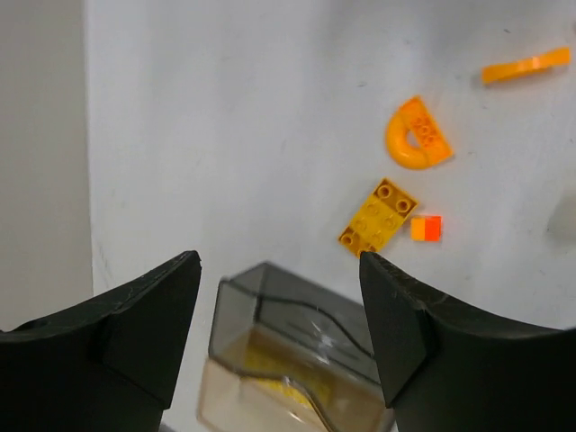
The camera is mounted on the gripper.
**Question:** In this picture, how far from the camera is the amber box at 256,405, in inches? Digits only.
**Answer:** 15

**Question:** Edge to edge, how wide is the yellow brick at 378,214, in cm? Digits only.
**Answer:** 3

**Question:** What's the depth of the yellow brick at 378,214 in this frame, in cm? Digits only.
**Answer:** 26

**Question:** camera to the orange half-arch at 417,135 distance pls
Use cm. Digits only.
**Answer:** 25

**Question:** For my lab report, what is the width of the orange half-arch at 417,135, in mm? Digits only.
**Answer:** 38

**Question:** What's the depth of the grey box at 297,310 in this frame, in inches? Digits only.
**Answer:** 13

